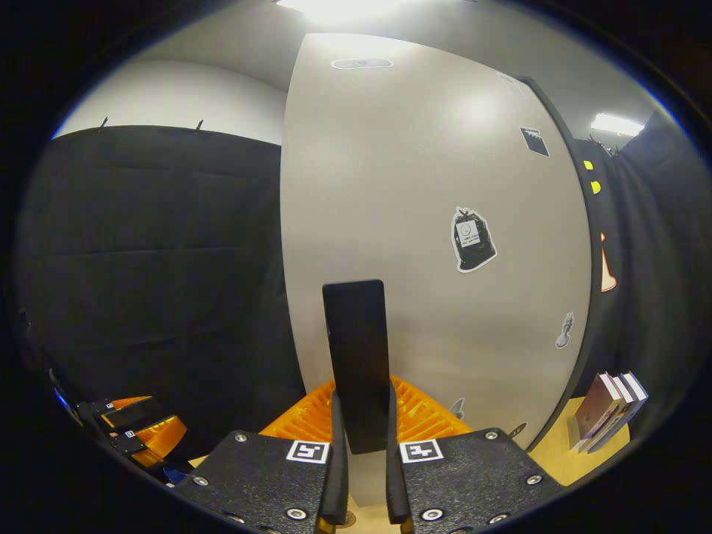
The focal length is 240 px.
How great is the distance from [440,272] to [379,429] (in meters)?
0.14

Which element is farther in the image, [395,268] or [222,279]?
[222,279]

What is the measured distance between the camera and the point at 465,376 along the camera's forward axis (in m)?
0.16

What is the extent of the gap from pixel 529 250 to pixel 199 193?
0.74 m

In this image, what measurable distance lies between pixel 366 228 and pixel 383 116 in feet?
0.40

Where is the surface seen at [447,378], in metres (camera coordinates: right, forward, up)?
(0.074, 0.165, -0.103)

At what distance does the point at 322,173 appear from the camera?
0.573 feet

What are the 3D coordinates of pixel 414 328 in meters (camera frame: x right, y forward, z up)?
(0.043, 0.170, -0.053)

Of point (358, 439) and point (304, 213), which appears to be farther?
point (304, 213)

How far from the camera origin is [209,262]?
1.961 feet

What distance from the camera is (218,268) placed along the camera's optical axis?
623mm

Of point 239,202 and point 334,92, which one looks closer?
point 334,92

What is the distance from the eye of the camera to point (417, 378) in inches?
6.60

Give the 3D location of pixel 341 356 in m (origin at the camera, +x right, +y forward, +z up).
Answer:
(-0.008, 0.124, -0.056)

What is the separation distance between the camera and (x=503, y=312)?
16.1 centimetres

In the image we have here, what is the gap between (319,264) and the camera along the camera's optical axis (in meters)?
0.17

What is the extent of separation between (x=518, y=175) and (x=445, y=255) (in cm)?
11.1

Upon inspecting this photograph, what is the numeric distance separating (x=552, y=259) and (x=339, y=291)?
0.18 m

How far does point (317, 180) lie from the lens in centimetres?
17.5

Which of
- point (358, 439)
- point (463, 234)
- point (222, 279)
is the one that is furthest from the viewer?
point (222, 279)

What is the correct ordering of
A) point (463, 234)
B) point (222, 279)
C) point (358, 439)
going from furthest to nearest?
point (222, 279) > point (463, 234) > point (358, 439)

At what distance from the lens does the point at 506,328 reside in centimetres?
16.0

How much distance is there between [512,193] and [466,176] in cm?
4.4
